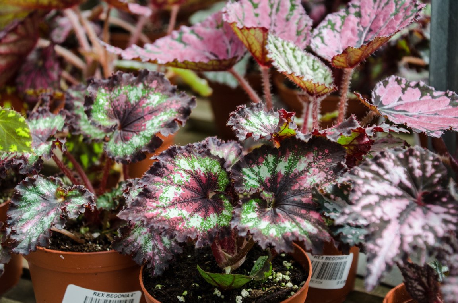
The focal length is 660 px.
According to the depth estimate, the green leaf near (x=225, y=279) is 46.7 centimetres from the camera.
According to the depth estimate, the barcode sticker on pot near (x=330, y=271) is 53.4 centimetres from the camera.
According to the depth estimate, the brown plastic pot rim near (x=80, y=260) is 50.9 centimetres from the camera.
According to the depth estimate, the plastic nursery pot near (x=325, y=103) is 74.4 centimetres from the camera.
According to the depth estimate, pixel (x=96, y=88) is 54.2 centimetres from the camera.
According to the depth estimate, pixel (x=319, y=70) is 52.3 centimetres from the camera.
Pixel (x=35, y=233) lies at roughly 47.9 centimetres from the camera.
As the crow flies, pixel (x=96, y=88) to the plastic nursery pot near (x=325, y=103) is 29.8 centimetres.
